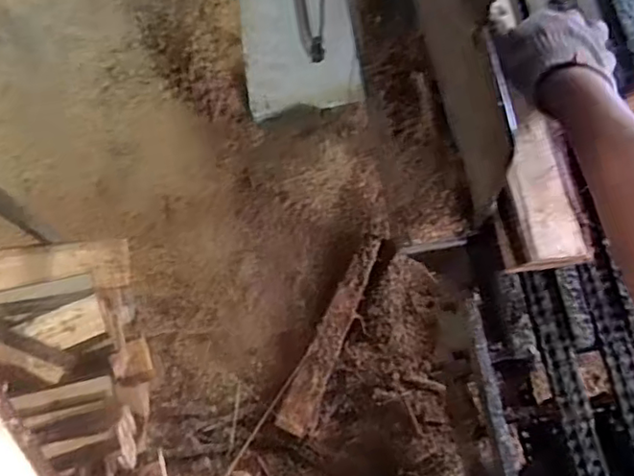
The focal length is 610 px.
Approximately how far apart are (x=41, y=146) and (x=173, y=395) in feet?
2.497

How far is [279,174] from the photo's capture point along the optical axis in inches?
60.42

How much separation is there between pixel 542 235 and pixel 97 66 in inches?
56.56

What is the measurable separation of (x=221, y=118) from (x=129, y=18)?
411 millimetres

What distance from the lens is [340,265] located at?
1.453m

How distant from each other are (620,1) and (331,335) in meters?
0.908

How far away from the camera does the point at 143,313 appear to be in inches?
56.59

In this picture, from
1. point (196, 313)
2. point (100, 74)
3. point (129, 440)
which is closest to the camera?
point (129, 440)

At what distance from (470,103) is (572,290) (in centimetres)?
21.6

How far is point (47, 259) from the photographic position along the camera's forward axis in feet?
3.387

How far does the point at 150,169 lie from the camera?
1551mm

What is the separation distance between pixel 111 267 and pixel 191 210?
531 mm

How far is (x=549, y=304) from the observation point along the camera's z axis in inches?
23.43

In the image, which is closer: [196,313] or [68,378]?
[68,378]

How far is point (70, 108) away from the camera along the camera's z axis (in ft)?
5.354

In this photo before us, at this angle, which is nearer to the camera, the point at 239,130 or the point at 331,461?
the point at 331,461

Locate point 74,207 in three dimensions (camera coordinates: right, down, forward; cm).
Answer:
(-61.2, -7.6, 154.2)

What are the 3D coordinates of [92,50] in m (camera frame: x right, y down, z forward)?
(-0.612, -0.511, 1.667)

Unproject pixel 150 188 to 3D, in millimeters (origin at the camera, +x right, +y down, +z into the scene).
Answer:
(-419, -124, 1537)

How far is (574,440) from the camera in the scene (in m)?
0.559

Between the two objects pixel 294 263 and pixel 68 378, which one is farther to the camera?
pixel 294 263

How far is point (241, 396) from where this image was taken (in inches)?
54.55

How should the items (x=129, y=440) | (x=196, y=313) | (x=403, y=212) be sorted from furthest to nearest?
1. (x=196, y=313)
2. (x=129, y=440)
3. (x=403, y=212)
